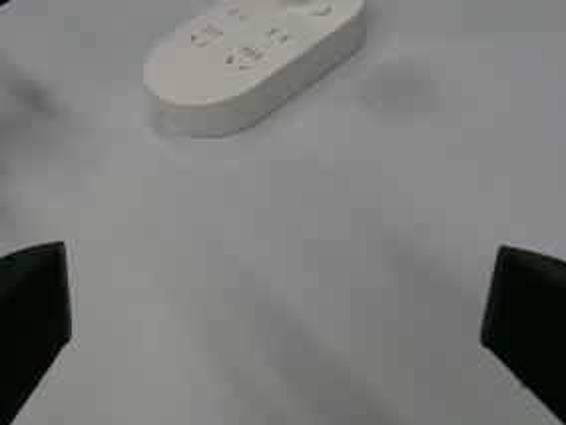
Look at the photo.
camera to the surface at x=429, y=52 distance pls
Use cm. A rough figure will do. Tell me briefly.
Depth: 32 cm.

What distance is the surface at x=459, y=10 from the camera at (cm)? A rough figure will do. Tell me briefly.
Approximately 34 cm.

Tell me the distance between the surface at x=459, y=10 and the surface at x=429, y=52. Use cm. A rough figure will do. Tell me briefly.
Just about 5 cm.

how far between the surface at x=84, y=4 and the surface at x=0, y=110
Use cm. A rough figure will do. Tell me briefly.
Best guess: 15 cm.

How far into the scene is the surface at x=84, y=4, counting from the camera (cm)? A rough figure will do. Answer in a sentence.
The surface at x=84, y=4 sits about 42 cm away.

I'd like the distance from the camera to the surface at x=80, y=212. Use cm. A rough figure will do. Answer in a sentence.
It's 27 cm away.

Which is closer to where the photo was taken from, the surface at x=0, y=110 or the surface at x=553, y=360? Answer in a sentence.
The nearer one is the surface at x=553, y=360.

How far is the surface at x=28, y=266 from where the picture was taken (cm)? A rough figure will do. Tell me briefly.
About 7 cm.

